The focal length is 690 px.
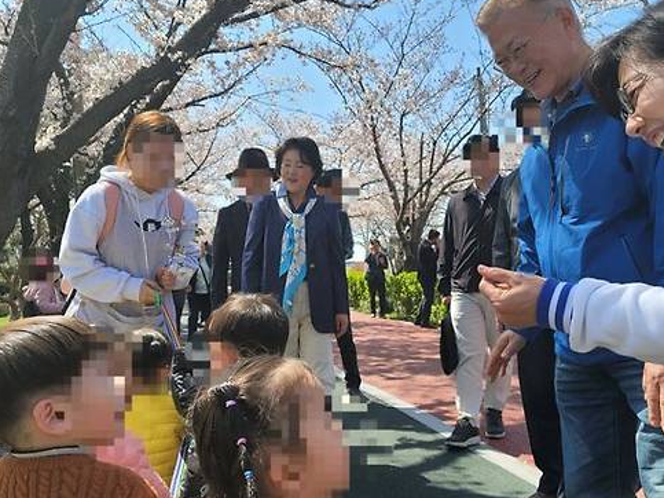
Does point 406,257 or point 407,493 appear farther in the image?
point 406,257

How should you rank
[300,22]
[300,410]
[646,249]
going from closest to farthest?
[300,410] → [646,249] → [300,22]

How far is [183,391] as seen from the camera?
1907 mm

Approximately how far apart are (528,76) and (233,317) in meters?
1.20

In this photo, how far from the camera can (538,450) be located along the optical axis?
3253mm

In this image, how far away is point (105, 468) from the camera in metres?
1.38

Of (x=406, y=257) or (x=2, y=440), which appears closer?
(x=2, y=440)

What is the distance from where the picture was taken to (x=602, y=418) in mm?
1965

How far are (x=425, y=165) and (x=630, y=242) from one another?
19.6 metres

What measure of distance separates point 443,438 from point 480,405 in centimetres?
43

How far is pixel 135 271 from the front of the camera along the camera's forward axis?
2683mm

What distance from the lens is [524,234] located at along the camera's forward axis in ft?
8.16

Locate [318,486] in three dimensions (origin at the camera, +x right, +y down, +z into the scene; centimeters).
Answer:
(-3, 44, 126)

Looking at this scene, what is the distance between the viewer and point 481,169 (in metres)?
4.30

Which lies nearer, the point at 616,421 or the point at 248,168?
the point at 616,421

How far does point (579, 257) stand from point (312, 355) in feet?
7.11

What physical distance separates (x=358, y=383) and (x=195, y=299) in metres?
6.08

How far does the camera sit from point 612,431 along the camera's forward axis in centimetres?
196

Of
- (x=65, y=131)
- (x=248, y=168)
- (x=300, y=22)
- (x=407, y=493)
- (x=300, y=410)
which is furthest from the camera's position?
(x=300, y=22)

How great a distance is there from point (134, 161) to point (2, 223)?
2570 mm

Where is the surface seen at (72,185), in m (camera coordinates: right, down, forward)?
(-5.35, -1.32, 14.02)

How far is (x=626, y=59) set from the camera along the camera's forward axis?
1.34 m

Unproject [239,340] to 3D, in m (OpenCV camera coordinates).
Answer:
(-0.30, 0.29, 2.20)
